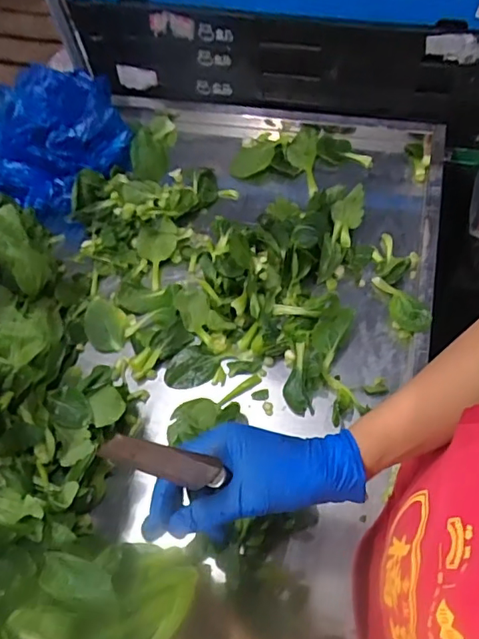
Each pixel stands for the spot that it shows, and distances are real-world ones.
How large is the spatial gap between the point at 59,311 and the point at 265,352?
0.842ft

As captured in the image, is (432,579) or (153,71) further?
(153,71)

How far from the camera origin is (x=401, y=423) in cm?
35.9

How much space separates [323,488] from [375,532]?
0.461 ft

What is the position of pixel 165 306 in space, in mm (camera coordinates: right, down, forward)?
(-86, -5, 664)

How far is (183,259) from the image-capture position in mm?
711

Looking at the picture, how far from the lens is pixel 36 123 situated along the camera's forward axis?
714 millimetres

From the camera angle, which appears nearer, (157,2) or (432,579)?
(432,579)

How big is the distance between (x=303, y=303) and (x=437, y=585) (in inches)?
16.35

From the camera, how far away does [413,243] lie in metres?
0.677

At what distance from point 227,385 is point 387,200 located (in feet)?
1.463

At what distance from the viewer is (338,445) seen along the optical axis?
36.3cm

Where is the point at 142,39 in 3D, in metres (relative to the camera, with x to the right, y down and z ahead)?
(-0.117, -0.346, 0.770)

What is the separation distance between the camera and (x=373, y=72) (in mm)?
700

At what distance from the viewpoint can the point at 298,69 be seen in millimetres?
730

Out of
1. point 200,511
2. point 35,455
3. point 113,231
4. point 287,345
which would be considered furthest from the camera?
point 113,231

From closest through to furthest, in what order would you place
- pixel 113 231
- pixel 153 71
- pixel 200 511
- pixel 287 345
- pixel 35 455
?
pixel 200 511 < pixel 35 455 < pixel 287 345 < pixel 113 231 < pixel 153 71

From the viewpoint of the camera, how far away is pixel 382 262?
0.659 m

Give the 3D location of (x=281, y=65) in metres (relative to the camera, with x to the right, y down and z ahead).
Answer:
(0.062, -0.311, 0.733)

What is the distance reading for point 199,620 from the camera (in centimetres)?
36.4

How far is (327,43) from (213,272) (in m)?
0.313

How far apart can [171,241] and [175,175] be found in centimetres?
12.6

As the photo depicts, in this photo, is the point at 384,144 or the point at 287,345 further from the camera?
the point at 384,144
